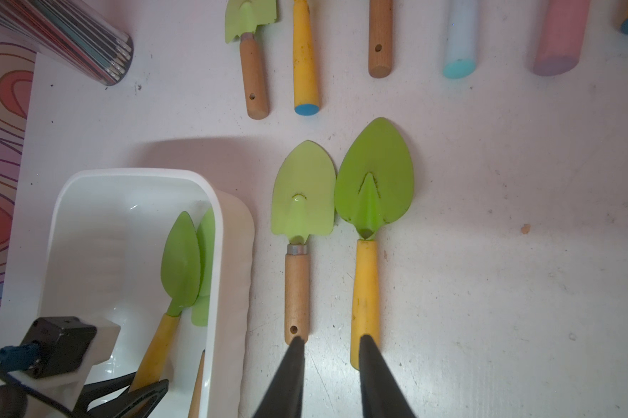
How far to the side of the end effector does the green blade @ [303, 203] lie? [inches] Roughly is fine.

left: 1

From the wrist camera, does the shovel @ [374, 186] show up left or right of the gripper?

right

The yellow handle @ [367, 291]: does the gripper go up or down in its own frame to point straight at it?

down

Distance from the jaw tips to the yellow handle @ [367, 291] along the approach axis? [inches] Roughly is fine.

3

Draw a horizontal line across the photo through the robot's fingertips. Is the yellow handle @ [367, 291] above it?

yes

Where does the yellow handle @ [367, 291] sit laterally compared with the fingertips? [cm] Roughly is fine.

right: 3

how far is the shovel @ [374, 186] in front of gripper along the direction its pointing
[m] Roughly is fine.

0.13

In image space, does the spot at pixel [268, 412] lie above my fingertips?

no

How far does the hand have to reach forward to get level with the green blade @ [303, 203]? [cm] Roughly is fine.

15

